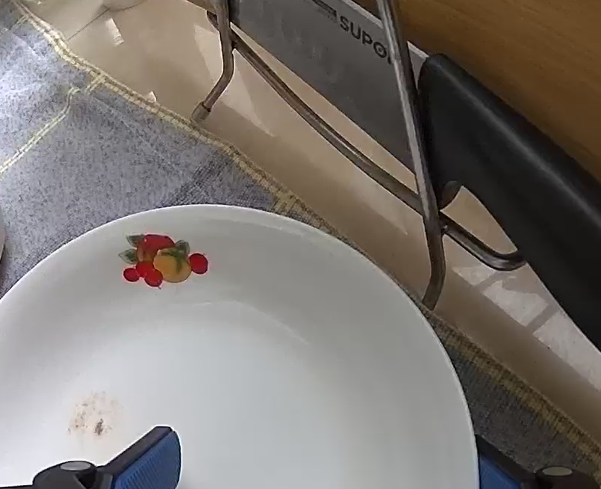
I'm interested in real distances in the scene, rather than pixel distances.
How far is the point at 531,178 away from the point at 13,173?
0.842 ft

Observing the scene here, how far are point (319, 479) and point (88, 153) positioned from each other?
19.0 centimetres

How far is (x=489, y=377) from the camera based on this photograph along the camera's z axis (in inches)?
6.43

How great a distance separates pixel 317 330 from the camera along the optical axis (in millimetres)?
166

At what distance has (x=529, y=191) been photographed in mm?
111

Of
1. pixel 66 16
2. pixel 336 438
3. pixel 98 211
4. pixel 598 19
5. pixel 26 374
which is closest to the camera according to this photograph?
pixel 598 19

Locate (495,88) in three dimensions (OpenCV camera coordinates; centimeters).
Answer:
(4.6, -3.8, 12.5)

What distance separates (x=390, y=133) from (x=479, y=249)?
0.134 feet

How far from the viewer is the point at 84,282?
0.613 feet

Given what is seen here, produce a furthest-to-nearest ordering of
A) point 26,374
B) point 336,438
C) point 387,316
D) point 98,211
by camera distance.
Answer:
point 98,211
point 26,374
point 336,438
point 387,316

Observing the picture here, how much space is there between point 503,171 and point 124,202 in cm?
16.9

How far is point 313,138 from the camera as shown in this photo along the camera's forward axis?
0.23 meters

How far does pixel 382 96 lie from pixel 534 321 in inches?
3.55

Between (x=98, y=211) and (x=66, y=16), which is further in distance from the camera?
(x=66, y=16)

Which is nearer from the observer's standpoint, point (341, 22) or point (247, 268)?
point (341, 22)

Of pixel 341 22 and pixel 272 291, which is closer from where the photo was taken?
pixel 341 22

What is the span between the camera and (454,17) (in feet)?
0.41

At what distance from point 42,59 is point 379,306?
0.29 m

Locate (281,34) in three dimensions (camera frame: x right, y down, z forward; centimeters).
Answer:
(-0.6, -6.9, 17.2)

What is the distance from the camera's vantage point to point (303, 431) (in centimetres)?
16.1

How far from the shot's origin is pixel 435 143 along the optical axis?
0.428 feet

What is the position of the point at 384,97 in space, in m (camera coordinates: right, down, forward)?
(0.022, -0.040, 0.145)

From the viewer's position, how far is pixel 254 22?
0.18 m
